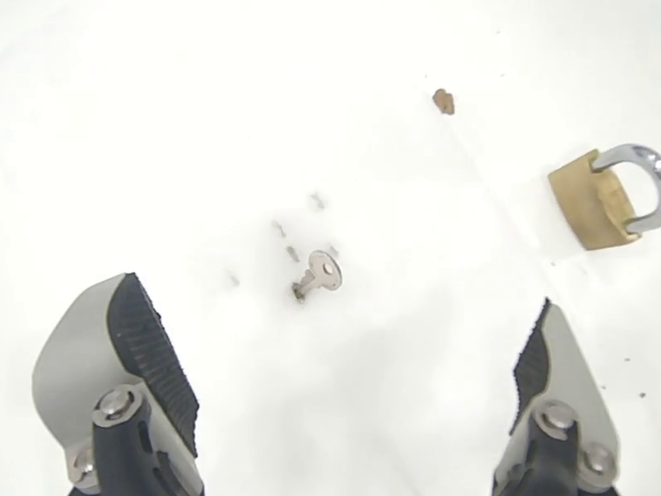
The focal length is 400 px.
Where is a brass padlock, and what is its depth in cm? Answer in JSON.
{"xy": [592, 198], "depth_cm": 17.4}
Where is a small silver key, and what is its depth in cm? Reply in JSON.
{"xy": [324, 273], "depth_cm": 18.9}
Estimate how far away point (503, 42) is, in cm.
20.1
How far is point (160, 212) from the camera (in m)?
0.193
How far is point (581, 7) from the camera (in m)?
0.203
